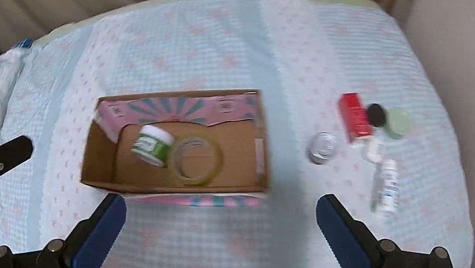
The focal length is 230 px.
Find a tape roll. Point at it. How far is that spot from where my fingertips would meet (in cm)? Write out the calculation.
Where the fingertips would meet: pixel (222, 194), depth ~ 12.9 cm
Tape roll: pixel (184, 143), depth ~ 42.3 cm
Forward = object depth - fingertip depth = 42.3 - 12.9 = 29.4 cm
Right of the fingertips ~ -6.8 cm
Down from the fingertips ~ -1.5 cm
Distance = sqrt(forward**2 + right**2 + down**2) = sqrt(29.4**2 + (-6.8)**2 + (-1.5)**2) = 30.2 cm
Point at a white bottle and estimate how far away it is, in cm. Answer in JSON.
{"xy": [385, 203], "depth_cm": 32.1}
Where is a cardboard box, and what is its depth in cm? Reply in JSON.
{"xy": [111, 166], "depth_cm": 42.8}
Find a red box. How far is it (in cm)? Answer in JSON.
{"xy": [352, 111], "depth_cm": 40.6}
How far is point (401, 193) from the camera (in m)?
0.350
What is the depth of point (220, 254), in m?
0.357
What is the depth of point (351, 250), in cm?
7.0
